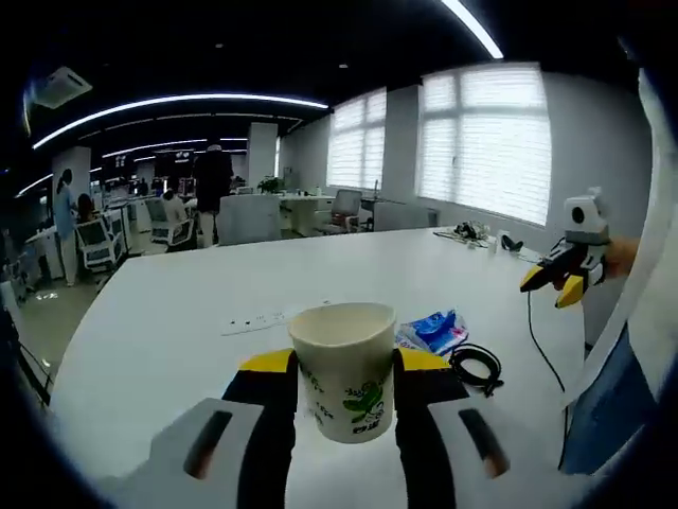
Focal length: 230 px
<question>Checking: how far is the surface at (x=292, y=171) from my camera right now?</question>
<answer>5.91 m from the camera.</answer>
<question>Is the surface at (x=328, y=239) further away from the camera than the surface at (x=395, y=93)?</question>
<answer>no</answer>
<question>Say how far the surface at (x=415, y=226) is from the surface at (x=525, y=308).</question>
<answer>roughly 1.25 m</answer>
